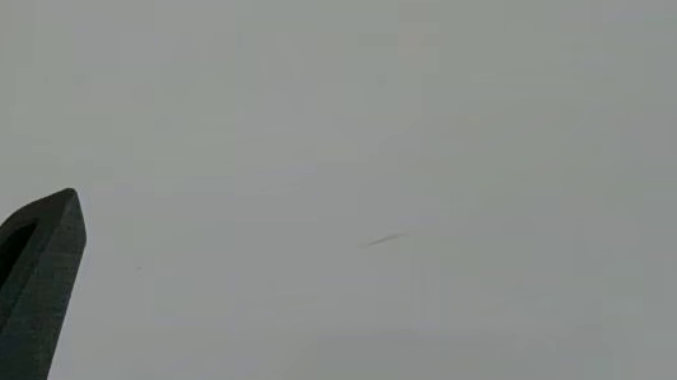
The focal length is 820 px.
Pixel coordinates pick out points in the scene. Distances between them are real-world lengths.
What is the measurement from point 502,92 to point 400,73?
0.05 metres

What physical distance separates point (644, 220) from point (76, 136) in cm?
24.9

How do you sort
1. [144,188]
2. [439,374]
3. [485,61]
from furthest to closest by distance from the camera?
[485,61] > [144,188] > [439,374]

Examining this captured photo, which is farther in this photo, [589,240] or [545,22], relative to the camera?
[545,22]

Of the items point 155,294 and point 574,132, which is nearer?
point 155,294

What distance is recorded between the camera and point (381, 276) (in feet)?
1.03

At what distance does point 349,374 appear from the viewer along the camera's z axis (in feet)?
0.93

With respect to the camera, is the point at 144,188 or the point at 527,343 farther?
the point at 144,188

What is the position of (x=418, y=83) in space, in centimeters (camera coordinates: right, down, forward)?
(3.8, -5.0, 40.0)

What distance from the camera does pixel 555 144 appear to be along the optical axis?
36.8 cm

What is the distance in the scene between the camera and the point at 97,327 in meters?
0.30

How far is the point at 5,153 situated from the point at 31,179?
0.02 meters

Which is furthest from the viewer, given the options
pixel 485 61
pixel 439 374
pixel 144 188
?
pixel 485 61

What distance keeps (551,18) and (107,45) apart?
0.764ft

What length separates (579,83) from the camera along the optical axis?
0.40 metres

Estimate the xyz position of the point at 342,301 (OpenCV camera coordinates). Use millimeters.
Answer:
(2, 42, 306)

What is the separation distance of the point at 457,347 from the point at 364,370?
35 mm

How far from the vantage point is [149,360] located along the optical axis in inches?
11.34

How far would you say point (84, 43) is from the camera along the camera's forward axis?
429 mm

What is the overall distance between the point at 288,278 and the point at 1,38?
228mm

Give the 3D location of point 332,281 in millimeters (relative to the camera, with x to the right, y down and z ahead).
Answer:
(-2, 35, 313)

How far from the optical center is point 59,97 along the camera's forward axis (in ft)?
1.29

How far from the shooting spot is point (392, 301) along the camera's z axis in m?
0.31
